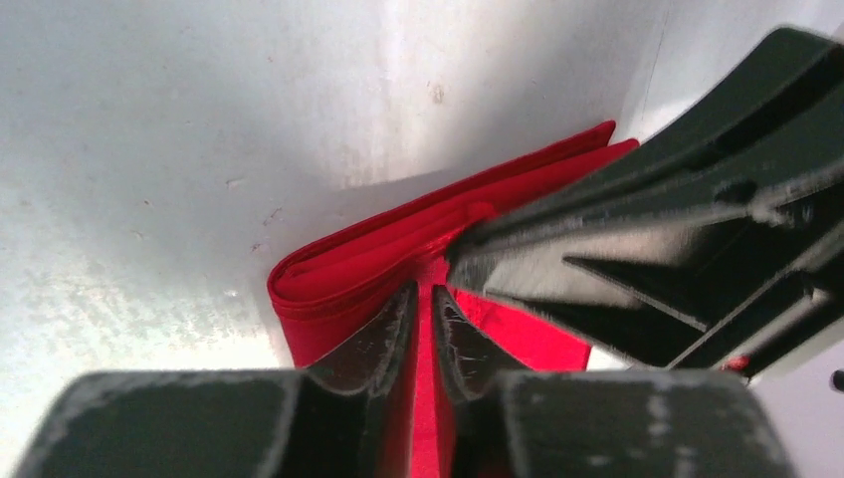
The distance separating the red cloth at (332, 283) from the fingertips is 1.6 in.
